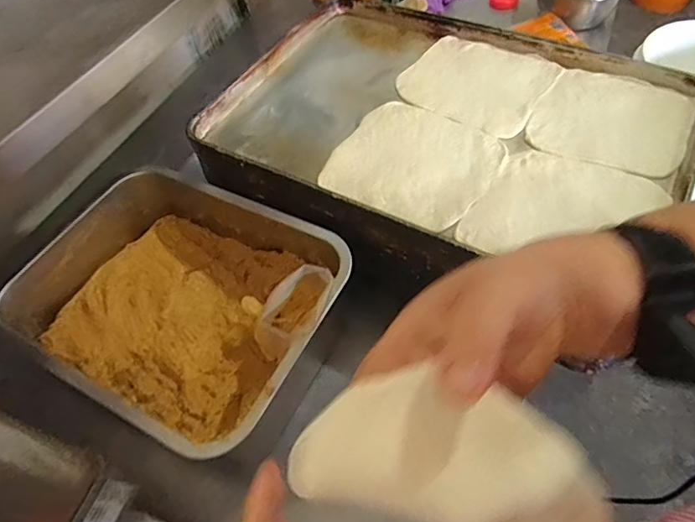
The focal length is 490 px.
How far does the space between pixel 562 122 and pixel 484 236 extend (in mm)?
217

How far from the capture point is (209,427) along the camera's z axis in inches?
20.66

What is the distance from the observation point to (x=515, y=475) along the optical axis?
185 millimetres

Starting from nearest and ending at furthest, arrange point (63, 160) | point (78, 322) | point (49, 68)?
point (49, 68) → point (78, 322) → point (63, 160)

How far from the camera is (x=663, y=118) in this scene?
611 mm

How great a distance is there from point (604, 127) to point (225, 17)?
880mm

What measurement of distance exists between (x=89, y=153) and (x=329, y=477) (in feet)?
2.96

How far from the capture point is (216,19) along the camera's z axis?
1091 mm

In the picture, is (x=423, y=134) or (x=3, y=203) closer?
(x=423, y=134)

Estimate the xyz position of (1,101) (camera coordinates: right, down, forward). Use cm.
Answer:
(-36.7, -17.1, 52.9)

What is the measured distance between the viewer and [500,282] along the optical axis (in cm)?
21.9

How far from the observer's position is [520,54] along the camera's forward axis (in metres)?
0.71

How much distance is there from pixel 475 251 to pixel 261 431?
328 millimetres

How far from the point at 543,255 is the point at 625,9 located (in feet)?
8.43

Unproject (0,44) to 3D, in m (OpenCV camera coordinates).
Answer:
(-0.413, -0.259, 0.588)

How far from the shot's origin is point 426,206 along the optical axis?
0.57m

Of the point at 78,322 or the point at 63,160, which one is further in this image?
the point at 63,160

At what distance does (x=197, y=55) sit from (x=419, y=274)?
2.640 feet

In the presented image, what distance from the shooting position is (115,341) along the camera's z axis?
60.9cm

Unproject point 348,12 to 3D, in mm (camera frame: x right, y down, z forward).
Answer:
(3, -430, 821)

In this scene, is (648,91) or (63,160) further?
(63,160)

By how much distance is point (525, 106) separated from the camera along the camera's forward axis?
64.2cm

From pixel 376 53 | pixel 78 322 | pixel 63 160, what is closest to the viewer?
pixel 78 322
